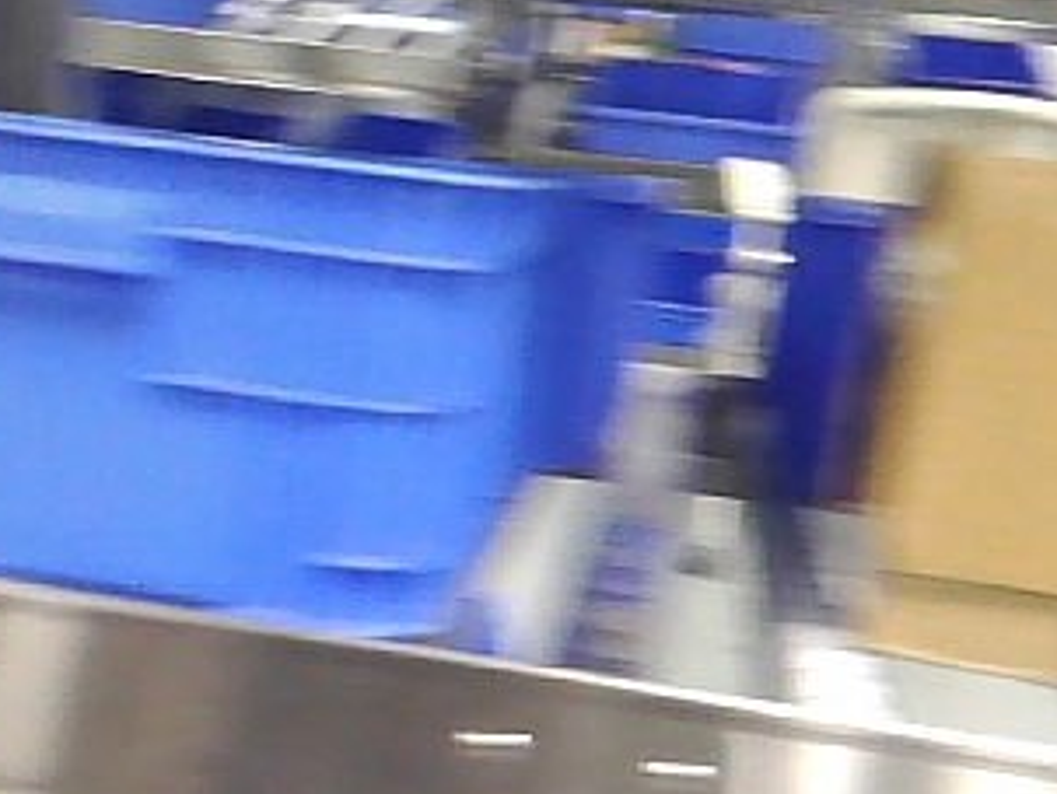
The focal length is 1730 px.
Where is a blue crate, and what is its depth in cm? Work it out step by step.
Location: (50, 348)
Edge pixels: (57, 579), (107, 130)
Size in the image = sqrt((107 - 57)**2 + (579 - 130)**2) = 452 px
True size ~ 15.1 cm
Depth = focal length * true size / size in the image = 1730 * 15.1 / 452 = 57.8 cm
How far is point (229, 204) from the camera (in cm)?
57.5
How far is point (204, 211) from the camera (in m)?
0.576
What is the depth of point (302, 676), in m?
0.561
